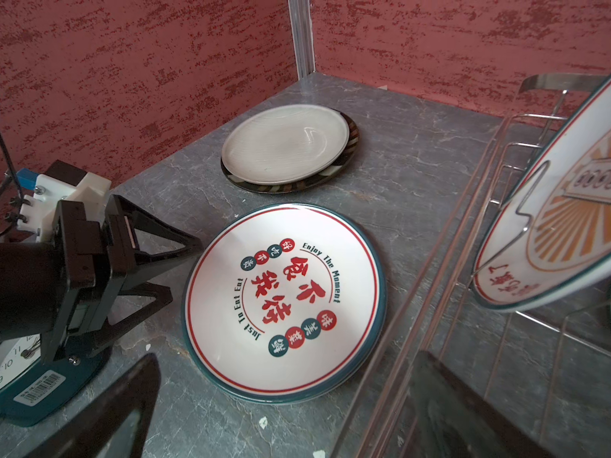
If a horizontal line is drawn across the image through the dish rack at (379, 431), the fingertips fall above it.
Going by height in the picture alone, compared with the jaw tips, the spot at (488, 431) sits lower.
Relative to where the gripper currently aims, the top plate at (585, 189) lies 213 mm right and 26 mm up.
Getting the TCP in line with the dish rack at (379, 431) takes 74 mm right and 129 mm down.
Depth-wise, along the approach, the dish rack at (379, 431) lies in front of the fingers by 43 mm.
